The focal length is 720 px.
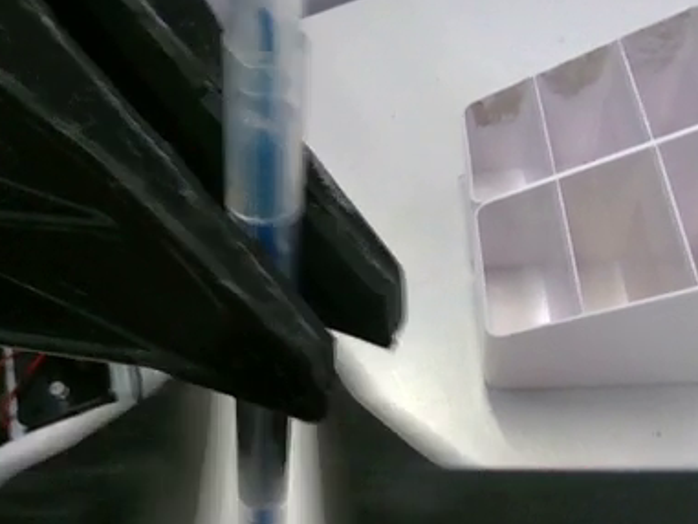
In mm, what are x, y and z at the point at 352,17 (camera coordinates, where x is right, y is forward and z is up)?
(3, 707, 240)

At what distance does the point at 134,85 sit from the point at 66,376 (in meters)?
0.436

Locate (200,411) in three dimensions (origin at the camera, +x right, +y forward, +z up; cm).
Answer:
(-2.7, 12.7, -2.7)

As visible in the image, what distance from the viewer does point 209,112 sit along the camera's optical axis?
0.106 m

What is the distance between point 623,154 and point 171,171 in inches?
14.51

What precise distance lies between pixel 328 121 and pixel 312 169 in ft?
1.729

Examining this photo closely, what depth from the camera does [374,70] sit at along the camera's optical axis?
0.654 metres

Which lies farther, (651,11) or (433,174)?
(651,11)

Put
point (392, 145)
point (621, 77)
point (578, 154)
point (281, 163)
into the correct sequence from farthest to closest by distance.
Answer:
point (392, 145), point (578, 154), point (621, 77), point (281, 163)

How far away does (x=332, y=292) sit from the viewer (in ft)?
0.355

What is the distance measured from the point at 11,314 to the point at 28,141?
36 millimetres

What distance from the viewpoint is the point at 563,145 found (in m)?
0.539

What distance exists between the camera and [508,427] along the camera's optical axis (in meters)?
0.443

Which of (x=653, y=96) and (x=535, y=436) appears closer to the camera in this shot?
(x=535, y=436)

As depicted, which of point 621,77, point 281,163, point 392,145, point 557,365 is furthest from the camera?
point 392,145

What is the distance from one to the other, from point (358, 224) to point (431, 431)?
0.360 metres

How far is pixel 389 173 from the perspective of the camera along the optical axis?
0.578m

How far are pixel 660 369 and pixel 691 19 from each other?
212mm

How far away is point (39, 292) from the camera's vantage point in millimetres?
118

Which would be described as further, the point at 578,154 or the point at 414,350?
the point at 578,154

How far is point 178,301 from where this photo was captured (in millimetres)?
100

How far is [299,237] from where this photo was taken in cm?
10.3

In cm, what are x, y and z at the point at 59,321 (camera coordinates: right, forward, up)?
(-4.8, 11.6, -1.0)
